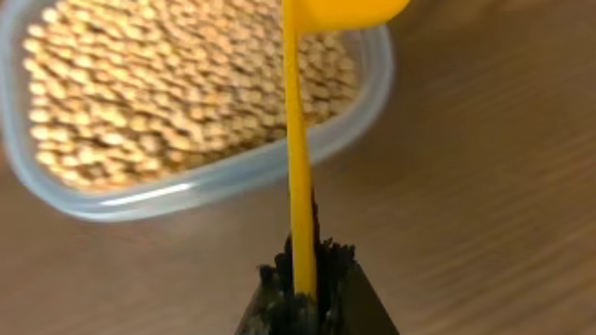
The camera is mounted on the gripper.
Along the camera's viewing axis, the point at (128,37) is 262 mm out.
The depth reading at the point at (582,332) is 280 mm.
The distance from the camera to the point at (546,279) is 286 mm.
